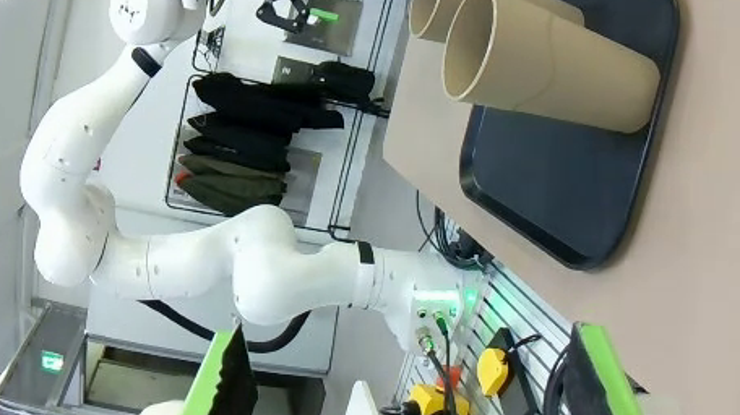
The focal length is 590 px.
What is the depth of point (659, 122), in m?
0.43
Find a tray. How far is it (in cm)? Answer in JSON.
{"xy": [559, 180], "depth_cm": 55.2}
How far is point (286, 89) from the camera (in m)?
3.97
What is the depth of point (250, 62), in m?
4.16
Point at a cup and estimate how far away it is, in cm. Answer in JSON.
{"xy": [515, 55], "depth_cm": 38.1}
